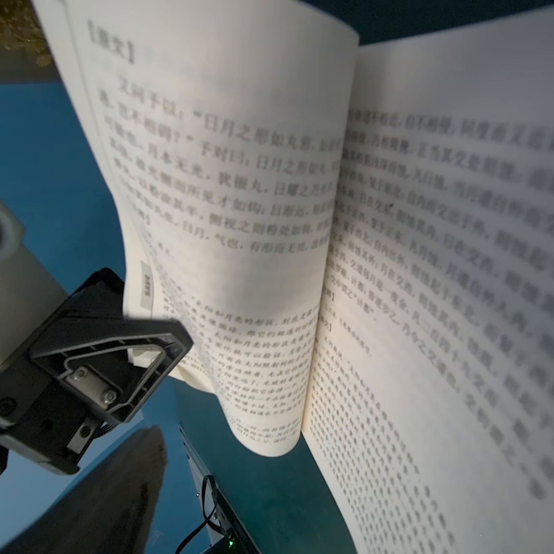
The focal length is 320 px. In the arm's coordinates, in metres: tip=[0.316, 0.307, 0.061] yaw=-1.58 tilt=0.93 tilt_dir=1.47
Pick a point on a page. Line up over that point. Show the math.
Page: pixel (209, 89)
Spot straight below the gripper: (405, 392)
Error right in the picture ≈ -0.026 m
Error up in the picture ≈ 0.092 m
Picture right, in the arm's axes = (cos(yaw), sin(yaw)) = (cos(-1.58), sin(-1.58)) = (-0.009, -1.000)
Picture up, in the arm's axes = (-sin(yaw), cos(yaw)) = (1.000, -0.009)
Move = error right · picture right + error up · picture up = -0.026 · (-0.009, -1.000) + 0.092 · (1.000, -0.009) = (0.092, 0.025) m
Goal = tip + move = (0.316, 0.307) + (0.092, 0.025) = (0.408, 0.332) m
Length of the move = √(0.092² + 0.025²) = 0.095 m
Lined up before the move (within 0.02 m)? 0.095 ≥ 0.02, so no
